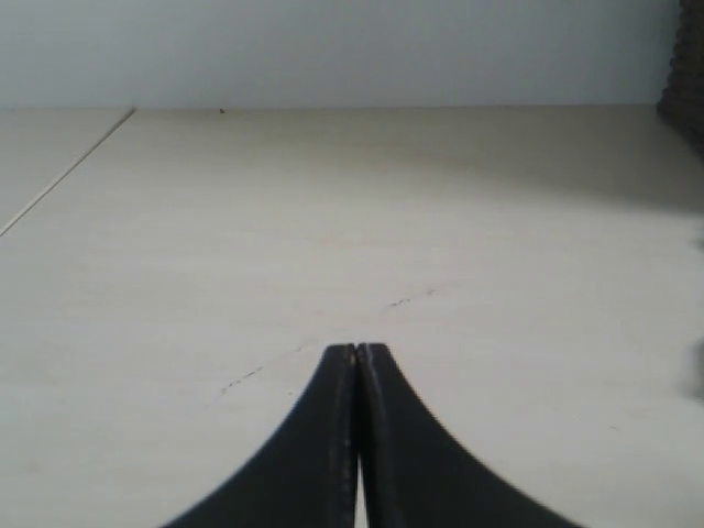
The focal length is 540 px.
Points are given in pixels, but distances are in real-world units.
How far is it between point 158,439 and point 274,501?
0.268m

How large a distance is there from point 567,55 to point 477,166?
0.194 metres

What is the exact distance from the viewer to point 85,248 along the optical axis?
45.2 centimetres

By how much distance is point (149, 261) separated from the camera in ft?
1.420

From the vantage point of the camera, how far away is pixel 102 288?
1.336ft

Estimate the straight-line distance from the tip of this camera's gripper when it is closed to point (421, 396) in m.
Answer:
0.207

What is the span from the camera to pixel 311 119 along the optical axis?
64.9 cm

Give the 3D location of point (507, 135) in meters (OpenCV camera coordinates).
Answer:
(0.170, -0.112, 0.586)

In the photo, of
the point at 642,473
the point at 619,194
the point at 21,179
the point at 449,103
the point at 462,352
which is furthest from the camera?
the point at 449,103

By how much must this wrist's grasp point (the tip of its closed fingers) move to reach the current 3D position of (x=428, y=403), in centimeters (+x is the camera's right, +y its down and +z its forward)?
(4.3, 6.2, 19.1)

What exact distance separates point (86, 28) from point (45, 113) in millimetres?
128

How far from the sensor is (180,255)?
0.438 meters

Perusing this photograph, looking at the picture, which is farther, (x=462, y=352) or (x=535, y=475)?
(x=462, y=352)

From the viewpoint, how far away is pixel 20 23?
0.649 metres

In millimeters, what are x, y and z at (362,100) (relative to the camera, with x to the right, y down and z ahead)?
(15, -170, 664)

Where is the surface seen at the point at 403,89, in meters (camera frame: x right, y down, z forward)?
(0.064, -0.180, 0.652)

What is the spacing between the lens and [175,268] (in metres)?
0.423

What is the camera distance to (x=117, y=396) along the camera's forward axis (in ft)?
1.068

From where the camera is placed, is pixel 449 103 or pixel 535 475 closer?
pixel 535 475

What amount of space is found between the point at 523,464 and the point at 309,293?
18.1cm

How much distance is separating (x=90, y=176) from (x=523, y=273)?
0.429 m

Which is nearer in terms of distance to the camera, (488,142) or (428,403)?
(428,403)

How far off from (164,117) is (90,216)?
0.730 feet

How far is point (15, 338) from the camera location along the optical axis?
0.369m

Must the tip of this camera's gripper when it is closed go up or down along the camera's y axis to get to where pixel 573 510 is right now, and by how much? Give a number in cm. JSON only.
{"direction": "down", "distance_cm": 9.6}

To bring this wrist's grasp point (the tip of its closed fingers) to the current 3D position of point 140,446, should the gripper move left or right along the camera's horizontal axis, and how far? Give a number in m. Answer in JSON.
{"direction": "left", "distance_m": 0.116}

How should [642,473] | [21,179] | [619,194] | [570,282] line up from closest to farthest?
[642,473] < [570,282] < [619,194] < [21,179]
